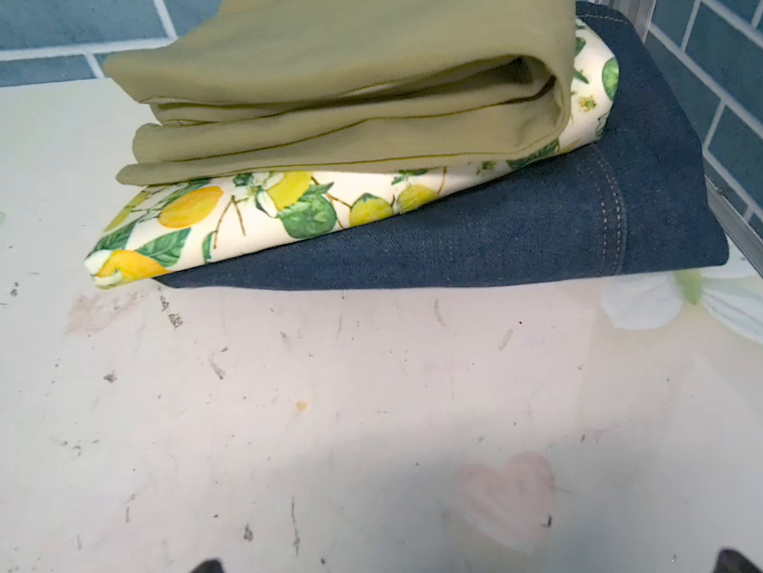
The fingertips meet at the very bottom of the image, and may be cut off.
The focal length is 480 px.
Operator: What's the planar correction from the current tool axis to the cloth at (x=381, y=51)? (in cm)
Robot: left by 2.7cm, up by 8.3cm
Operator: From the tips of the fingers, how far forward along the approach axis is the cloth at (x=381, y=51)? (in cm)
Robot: 12.3cm
